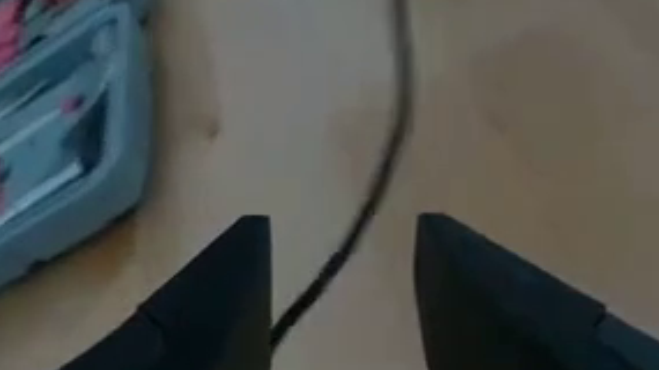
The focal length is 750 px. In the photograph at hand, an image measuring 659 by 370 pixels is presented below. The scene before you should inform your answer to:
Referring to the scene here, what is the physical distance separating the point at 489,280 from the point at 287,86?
0.657ft

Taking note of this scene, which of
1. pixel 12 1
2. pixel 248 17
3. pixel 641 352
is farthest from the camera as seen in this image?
pixel 12 1

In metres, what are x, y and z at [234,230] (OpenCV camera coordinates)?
(-0.013, 0.006, 0.099)

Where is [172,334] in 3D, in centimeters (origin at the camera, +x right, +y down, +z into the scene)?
(-1.5, 1.4, 6.9)

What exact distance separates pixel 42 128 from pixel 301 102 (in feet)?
0.407

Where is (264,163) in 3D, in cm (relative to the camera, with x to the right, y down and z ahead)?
(-2.3, -0.8, 25.8)

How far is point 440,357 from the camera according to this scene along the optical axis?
0.096 metres

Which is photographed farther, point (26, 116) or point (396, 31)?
point (26, 116)

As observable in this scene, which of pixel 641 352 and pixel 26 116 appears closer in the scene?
pixel 641 352

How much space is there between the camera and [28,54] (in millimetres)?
358

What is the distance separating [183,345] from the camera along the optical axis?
0.067 metres

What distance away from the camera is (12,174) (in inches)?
12.13

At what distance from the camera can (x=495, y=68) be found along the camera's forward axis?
228mm

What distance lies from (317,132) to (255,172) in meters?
0.026

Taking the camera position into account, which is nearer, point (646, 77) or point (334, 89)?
point (646, 77)

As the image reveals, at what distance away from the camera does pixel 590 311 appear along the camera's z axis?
78 mm

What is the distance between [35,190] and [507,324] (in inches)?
9.43

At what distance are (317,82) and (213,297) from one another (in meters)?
0.197

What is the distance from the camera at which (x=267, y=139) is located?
265 mm

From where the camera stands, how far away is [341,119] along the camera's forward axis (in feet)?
0.823

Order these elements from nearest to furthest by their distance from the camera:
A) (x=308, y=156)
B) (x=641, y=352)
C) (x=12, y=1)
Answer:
(x=641, y=352), (x=308, y=156), (x=12, y=1)

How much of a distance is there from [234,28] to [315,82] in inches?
2.72

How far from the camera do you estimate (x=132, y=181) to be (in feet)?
0.884
